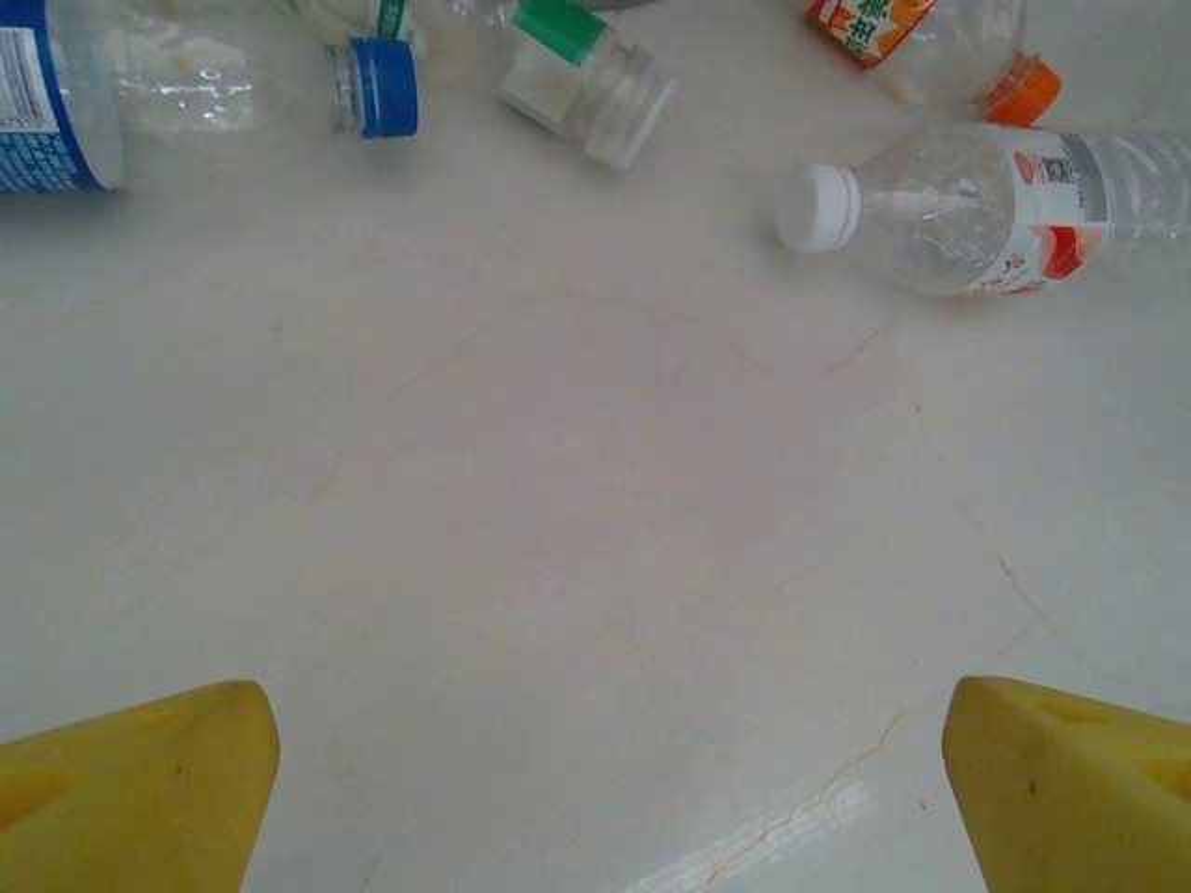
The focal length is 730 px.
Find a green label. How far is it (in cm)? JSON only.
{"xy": [561, 26], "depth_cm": 24.9}
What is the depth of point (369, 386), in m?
0.245
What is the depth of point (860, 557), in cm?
28.0
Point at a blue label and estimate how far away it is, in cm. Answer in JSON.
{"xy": [43, 159], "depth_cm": 19.8}
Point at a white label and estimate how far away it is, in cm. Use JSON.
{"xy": [1061, 203], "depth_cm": 27.1}
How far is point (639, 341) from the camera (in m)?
0.277
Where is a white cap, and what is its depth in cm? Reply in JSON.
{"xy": [821, 203], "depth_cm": 26.3}
